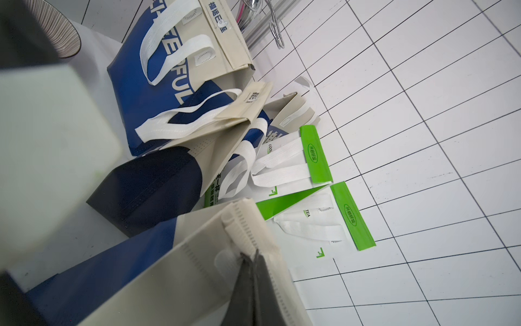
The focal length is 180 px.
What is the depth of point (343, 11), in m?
0.501
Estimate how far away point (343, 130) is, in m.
0.500
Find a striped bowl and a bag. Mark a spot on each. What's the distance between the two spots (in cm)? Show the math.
Striped bowl: at (57, 26), depth: about 28.2 cm
Bag: at (183, 48), depth: about 25.6 cm
Gap in the image plane: about 21.2 cm
Depth gap = 28.2 - 25.6 = 2.6 cm
Total distance = sqrt(gap in the image plane^2 + depth gap^2) = sqrt(21.2^2 + 2.6^2) = 21.4 cm
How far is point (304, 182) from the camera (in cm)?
29.5
